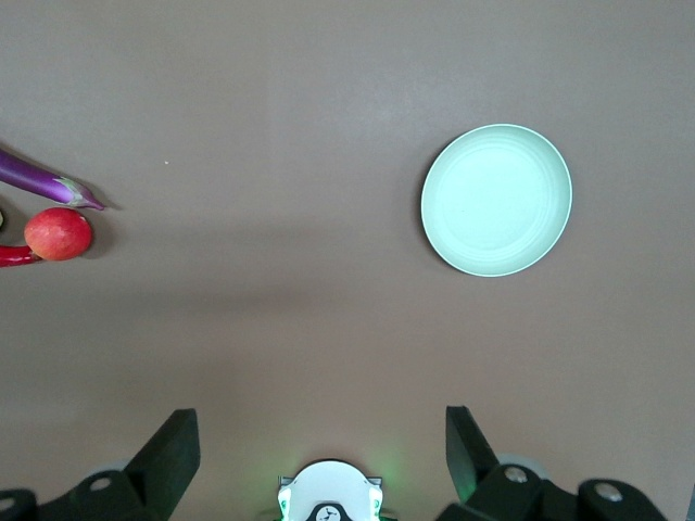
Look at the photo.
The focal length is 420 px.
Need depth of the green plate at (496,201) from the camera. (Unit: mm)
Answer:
636mm
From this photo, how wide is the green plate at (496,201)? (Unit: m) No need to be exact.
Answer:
0.22m
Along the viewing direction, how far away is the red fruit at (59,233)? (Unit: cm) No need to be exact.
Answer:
58cm
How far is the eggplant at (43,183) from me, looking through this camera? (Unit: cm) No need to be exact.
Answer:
59cm
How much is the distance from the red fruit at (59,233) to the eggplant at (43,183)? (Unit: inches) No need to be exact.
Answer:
3in
